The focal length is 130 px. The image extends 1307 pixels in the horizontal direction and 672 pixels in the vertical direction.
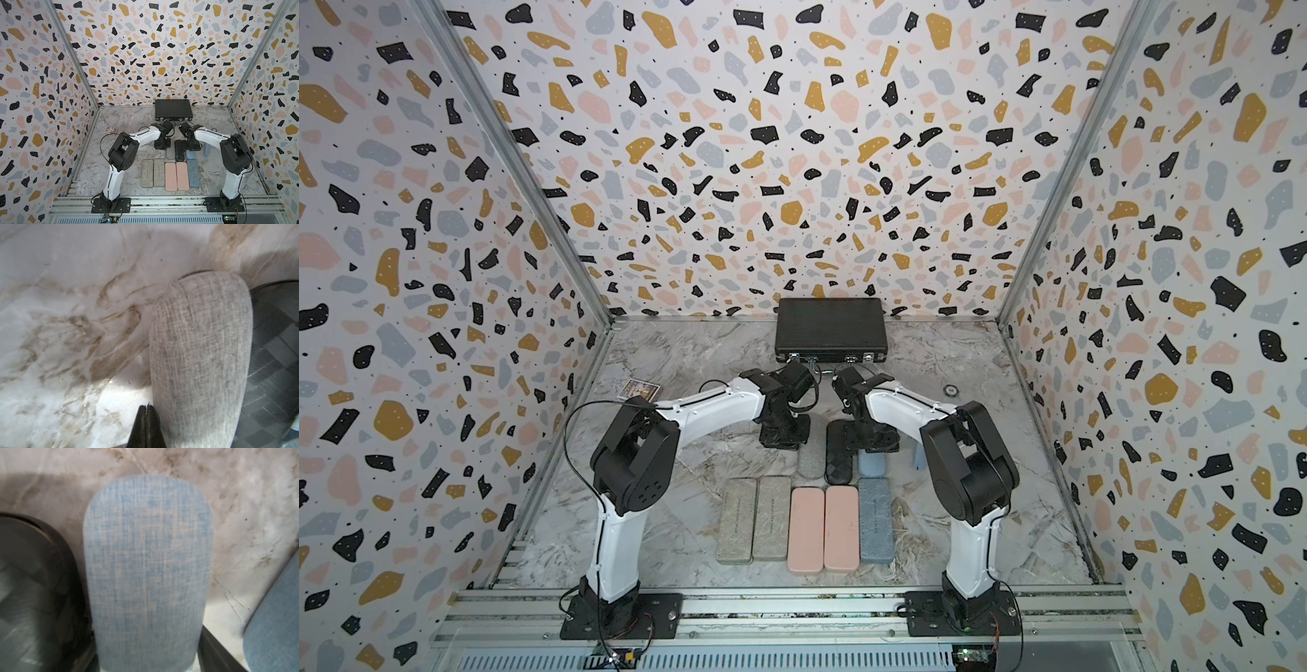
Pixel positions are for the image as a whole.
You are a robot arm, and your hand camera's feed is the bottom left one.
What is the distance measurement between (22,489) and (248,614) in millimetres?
193

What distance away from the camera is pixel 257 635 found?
4.30 inches

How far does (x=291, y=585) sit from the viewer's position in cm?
9.5

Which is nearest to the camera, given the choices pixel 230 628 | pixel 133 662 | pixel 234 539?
pixel 133 662

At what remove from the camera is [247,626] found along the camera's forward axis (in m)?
0.126

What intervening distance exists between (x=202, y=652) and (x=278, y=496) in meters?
0.112

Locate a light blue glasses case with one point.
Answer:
(147, 564)

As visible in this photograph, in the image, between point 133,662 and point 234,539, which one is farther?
point 234,539

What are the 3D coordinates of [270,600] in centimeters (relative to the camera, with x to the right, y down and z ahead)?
(10.4, 3.2, 10.7)

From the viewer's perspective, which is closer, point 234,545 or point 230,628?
point 234,545

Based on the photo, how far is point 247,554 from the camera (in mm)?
98

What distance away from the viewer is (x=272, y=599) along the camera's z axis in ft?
0.346

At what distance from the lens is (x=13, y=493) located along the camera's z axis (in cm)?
6.9

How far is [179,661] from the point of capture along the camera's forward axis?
0.235 feet

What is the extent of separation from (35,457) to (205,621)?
0.524 feet

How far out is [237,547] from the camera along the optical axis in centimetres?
9.5

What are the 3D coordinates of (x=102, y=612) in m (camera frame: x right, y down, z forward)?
(-0.022, 0.023, 0.058)
